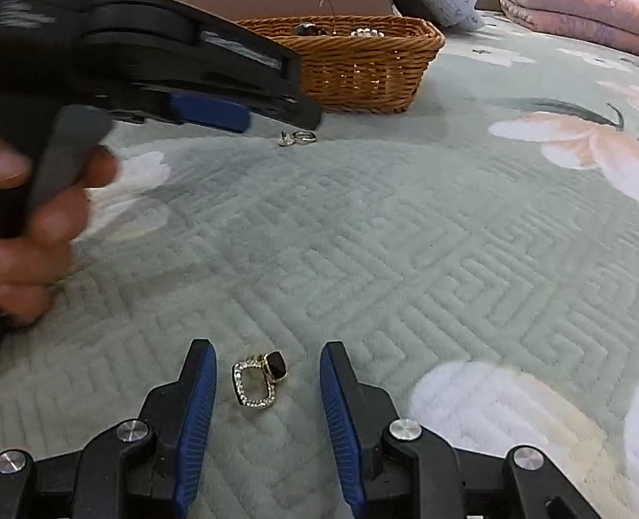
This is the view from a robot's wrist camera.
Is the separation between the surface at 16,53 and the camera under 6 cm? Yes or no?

No.

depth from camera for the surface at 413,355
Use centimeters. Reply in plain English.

From the lens, the surface at 413,355 is about 12.7 cm away.

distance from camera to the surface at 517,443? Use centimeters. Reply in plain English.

The range from the camera to the surface at 517,443 is 9.9 cm.

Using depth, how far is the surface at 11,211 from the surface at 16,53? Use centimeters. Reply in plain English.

distance from the surface at 11,211 to the surface at 16,53 is roughly 5.7 cm

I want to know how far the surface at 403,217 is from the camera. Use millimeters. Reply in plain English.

In this image, the depth of the surface at 403,217 is roughly 187 mm.

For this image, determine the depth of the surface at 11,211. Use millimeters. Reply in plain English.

The camera sees the surface at 11,211 at a depth of 114 mm.

